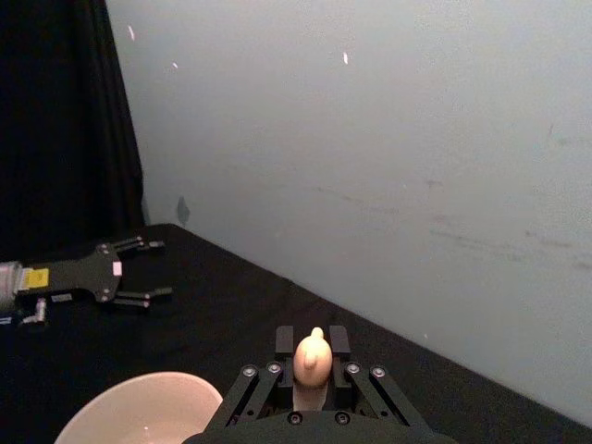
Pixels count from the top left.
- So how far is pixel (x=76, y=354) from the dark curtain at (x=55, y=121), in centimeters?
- Around 63.9 centimeters.
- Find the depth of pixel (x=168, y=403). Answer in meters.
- Pixel (x=168, y=403) sits about 0.344 meters away.
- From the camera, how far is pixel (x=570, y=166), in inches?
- About 12.8 inches.
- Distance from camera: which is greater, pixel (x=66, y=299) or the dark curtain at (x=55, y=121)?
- Probably the dark curtain at (x=55, y=121).
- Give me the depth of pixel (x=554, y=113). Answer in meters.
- About 0.323 meters.
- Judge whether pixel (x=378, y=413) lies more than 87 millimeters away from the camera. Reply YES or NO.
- YES
